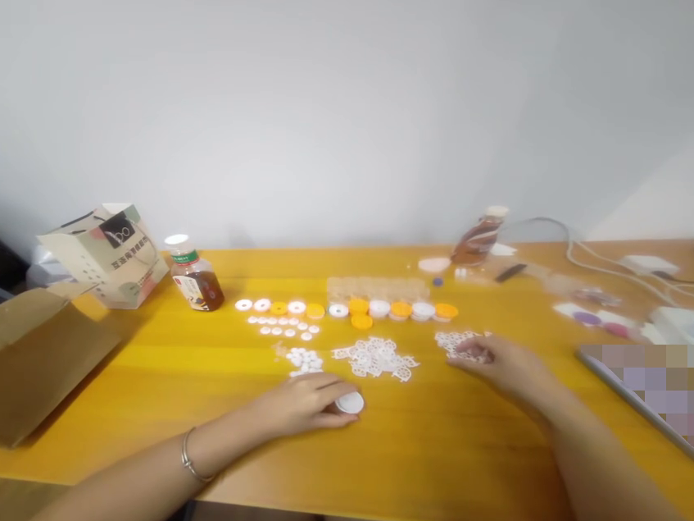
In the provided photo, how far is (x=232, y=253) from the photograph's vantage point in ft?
2.06

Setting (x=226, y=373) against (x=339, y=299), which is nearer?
(x=226, y=373)

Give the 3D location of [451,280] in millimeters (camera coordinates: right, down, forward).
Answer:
(197, 56, 603)

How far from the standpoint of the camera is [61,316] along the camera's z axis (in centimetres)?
26.1

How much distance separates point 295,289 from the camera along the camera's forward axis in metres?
0.52

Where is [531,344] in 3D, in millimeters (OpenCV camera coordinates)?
(263, 170, 481)

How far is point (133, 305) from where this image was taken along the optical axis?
41.9 cm

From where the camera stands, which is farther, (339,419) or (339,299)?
(339,299)

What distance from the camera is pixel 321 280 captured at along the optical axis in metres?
0.56

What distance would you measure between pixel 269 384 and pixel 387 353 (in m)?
0.18

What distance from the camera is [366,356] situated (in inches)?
15.75

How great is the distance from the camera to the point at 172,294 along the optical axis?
18.75 inches

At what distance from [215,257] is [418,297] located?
474 millimetres

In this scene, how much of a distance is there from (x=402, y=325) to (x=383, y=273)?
0.17 meters

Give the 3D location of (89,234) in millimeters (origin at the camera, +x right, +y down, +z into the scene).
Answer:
(-398, -57, 314)

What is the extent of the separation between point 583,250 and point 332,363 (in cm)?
69.3

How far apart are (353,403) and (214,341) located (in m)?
0.24

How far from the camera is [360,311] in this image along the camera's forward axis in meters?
0.48

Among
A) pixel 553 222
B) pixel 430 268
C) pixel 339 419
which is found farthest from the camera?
pixel 553 222

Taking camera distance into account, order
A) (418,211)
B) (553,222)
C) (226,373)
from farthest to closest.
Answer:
(418,211), (553,222), (226,373)

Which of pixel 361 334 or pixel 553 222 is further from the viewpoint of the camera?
pixel 553 222

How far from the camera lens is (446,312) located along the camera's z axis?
0.50 m

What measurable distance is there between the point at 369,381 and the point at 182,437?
24.4 centimetres
